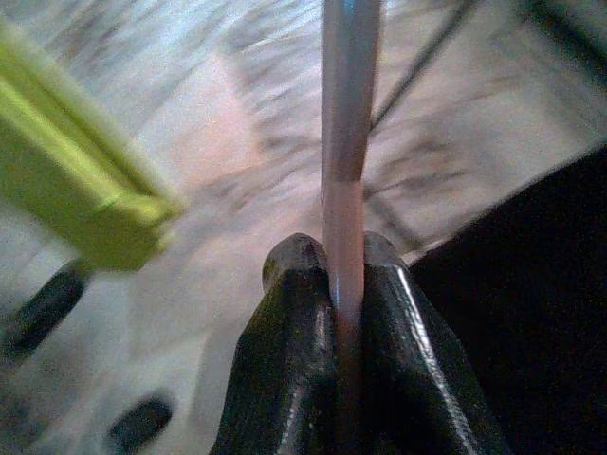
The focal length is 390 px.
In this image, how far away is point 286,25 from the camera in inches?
35.62

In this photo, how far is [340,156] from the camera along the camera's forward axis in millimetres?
65

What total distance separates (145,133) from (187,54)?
0.687ft

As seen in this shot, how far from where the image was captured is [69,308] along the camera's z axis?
69.4cm

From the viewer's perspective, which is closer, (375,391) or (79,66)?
(375,391)

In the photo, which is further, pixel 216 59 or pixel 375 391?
pixel 216 59

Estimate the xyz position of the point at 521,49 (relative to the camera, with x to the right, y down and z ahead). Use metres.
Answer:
(0.534, -0.432, 0.941)

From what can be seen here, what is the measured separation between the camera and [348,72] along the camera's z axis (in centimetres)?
6.1

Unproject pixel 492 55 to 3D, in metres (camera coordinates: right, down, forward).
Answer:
(0.458, -0.413, 0.930)

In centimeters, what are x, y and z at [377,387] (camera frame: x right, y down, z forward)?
(1.2, 2.6, 6.1)

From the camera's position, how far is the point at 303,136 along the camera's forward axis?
2.756 feet

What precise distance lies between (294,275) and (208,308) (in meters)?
0.692

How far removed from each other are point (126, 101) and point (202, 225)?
1.060 ft

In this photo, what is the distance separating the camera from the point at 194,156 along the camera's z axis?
0.802 meters

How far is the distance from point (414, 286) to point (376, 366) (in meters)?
0.016

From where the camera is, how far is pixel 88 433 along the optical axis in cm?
64.8

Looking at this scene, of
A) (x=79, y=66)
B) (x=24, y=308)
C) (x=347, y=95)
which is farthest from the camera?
(x=79, y=66)

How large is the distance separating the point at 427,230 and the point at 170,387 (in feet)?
1.917

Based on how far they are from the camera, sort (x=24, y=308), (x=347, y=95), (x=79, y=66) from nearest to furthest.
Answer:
(x=347, y=95)
(x=24, y=308)
(x=79, y=66)

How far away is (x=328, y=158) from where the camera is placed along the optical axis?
0.067 meters

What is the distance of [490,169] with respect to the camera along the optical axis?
33.75 inches

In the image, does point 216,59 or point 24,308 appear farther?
point 216,59
